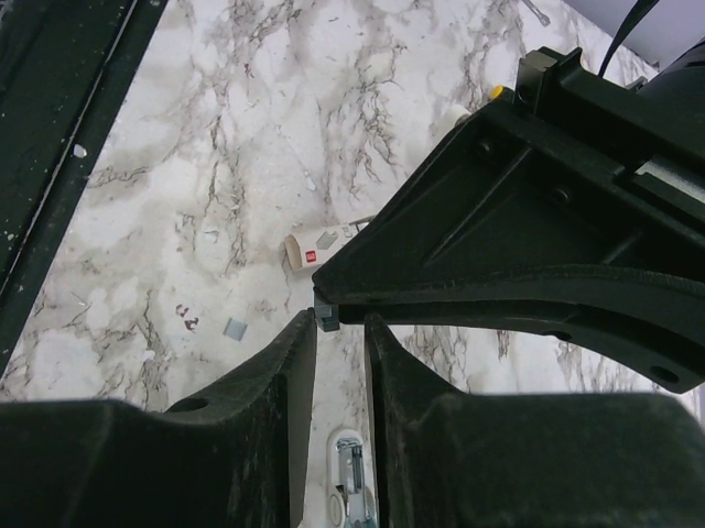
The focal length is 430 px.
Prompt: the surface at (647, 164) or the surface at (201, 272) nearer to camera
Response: the surface at (647, 164)

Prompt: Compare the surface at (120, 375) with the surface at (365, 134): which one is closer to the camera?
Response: the surface at (120, 375)

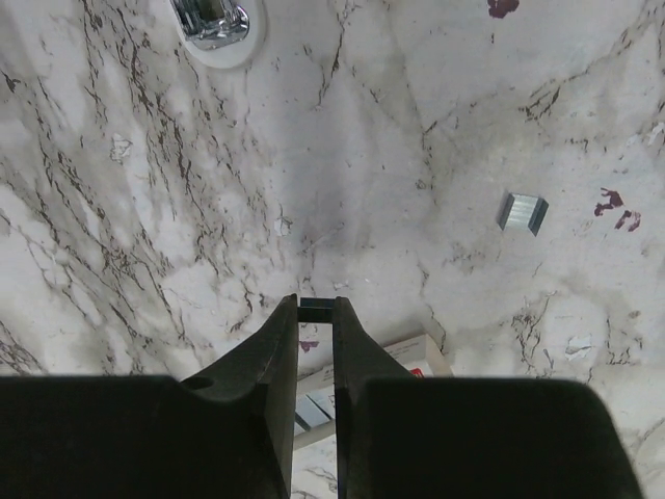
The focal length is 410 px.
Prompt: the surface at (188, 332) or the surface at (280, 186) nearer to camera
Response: the surface at (280, 186)

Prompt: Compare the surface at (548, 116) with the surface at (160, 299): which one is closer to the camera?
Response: the surface at (548, 116)

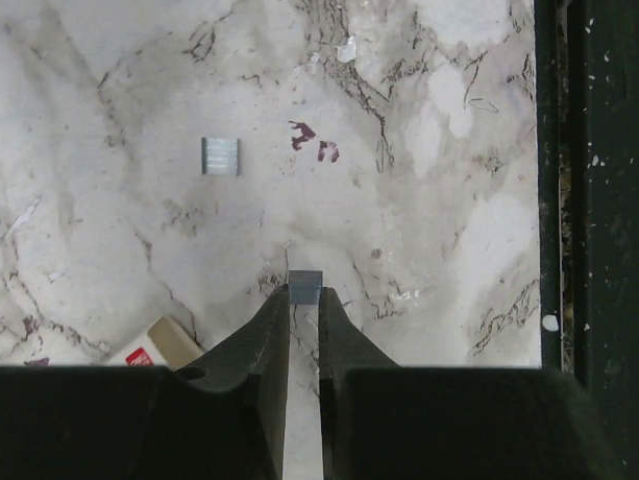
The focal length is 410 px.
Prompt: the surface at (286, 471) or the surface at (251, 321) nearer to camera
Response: the surface at (251, 321)

